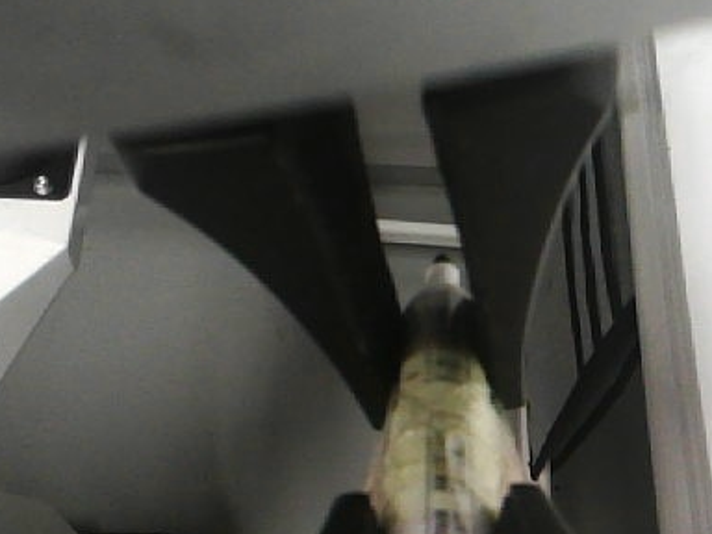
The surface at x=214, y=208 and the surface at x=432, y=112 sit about 3.3 cm from each other.
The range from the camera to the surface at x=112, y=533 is 107.2 cm.
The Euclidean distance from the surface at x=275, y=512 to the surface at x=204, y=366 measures 23.2 cm.
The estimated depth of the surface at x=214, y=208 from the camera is 12.2 cm.
